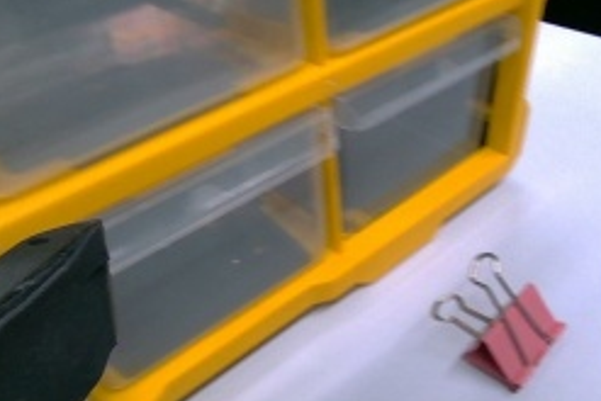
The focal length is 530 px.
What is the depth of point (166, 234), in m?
0.170
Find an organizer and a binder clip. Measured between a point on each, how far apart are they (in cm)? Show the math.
Organizer: pixel (249, 100), depth ≈ 17.9 cm
Binder clip: pixel (519, 331), depth ≈ 22.7 cm
Offset across the image ≈ 13.9 cm
Depth offset = 22.7 - 17.9 = 4.8 cm
Straight-line distance = √(offset across the image² + depth offset²) = √(13.9² + 4.8²) = 14.7 cm
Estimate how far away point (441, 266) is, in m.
0.279
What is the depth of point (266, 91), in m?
0.184
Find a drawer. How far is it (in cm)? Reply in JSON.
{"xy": [59, 47], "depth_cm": 13.5}
